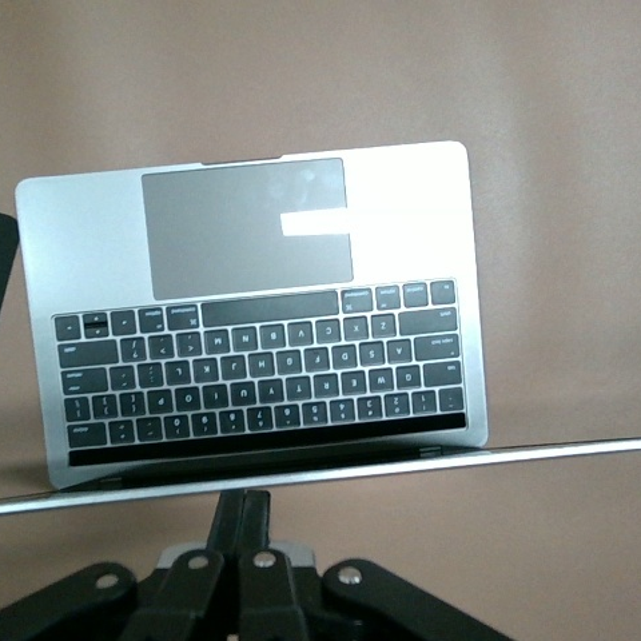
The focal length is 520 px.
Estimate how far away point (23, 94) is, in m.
0.346
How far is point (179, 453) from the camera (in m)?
0.353
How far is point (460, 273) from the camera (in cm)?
35.2
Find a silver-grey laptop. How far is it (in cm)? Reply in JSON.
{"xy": [251, 319], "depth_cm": 34.9}
